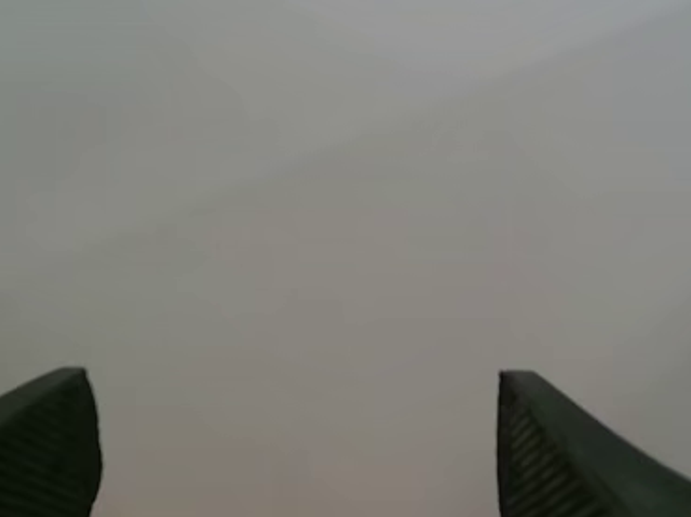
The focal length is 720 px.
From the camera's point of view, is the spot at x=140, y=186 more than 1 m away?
no
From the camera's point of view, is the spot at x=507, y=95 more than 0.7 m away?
no
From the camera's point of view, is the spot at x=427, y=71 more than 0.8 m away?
no
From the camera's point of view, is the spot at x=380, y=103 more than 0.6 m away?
no
